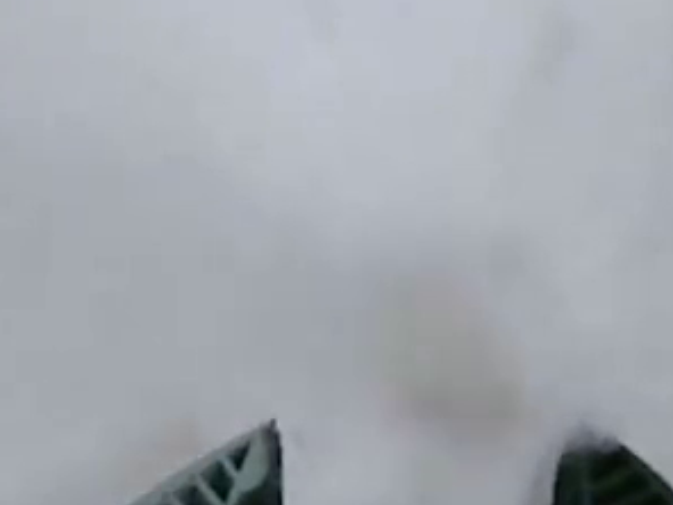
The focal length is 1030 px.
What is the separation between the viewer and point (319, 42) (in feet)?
0.39

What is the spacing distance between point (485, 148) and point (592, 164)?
0.042ft

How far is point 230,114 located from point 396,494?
0.05 metres

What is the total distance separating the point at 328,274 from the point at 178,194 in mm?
21

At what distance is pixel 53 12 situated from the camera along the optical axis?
119 mm

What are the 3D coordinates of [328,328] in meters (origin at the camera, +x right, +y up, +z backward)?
(-0.001, -0.009, -0.128)

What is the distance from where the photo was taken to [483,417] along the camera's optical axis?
0.13 m

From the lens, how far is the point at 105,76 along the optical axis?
0.396ft

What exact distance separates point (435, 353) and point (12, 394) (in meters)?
0.05

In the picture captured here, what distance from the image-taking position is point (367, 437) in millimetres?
132

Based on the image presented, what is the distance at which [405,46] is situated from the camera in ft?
0.39

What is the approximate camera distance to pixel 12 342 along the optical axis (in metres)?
0.13

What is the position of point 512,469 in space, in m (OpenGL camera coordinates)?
(0.023, -0.028, -0.132)

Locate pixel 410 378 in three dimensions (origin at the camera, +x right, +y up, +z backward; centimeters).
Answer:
(0.9, -1.6, -12.9)

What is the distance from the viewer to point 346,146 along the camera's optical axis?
0.12m

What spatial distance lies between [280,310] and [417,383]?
0.02 meters

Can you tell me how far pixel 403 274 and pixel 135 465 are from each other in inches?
1.68

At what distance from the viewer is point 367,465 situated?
0.13 meters
